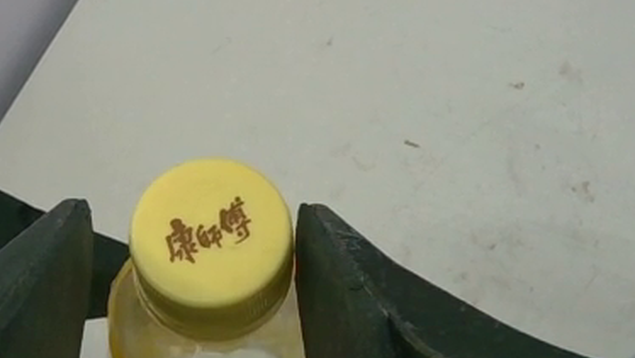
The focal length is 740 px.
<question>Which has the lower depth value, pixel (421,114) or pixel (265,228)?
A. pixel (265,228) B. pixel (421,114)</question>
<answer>A</answer>
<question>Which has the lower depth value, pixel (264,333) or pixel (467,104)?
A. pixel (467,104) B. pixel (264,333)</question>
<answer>B</answer>
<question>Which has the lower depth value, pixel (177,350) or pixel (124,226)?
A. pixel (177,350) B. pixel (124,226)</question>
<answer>A</answer>
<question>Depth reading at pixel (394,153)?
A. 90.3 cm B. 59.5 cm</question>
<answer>B</answer>
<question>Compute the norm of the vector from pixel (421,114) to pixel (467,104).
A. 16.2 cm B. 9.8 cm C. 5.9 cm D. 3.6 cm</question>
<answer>D</answer>
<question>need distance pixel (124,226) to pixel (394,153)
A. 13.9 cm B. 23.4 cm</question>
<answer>B</answer>
